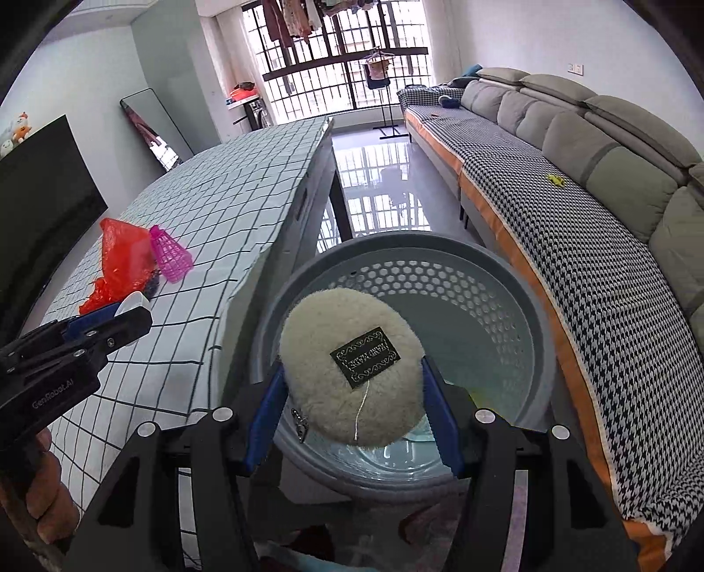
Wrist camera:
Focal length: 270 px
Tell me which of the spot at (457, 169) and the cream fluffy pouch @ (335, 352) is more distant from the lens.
The spot at (457, 169).

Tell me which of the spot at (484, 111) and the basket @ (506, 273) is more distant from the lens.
The spot at (484, 111).

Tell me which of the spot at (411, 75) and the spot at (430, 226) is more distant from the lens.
The spot at (411, 75).

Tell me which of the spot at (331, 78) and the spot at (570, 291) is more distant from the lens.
The spot at (331, 78).

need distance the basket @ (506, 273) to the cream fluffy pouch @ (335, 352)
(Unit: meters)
0.21 metres.

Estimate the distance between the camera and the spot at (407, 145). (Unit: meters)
2.50 metres.

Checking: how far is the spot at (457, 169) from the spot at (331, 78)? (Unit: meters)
3.07 metres.

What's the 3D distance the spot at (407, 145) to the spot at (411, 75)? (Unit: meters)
1.53 metres.

